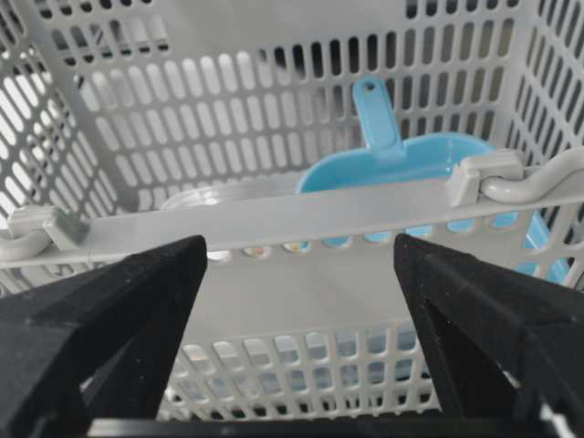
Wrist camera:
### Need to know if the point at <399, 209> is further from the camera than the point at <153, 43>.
no

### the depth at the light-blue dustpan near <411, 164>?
About 39.8 centimeters.

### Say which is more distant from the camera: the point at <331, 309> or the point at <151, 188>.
The point at <151, 188> lies farther out.

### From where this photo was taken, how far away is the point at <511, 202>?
It's about 18.3 centimeters away.

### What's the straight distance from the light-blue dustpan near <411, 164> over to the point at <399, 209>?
The distance is about 21.5 centimeters.

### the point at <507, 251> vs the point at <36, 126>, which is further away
The point at <36, 126> is further away.

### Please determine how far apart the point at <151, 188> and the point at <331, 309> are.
Best guess: 30.8 centimeters.

